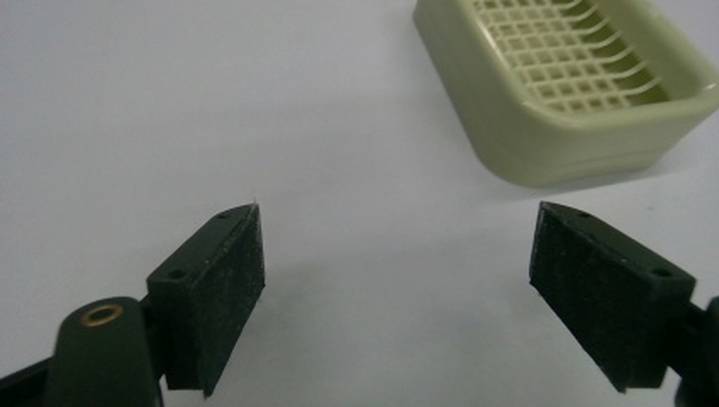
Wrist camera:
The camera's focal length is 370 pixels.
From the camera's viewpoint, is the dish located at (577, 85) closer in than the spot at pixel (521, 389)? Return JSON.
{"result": false}
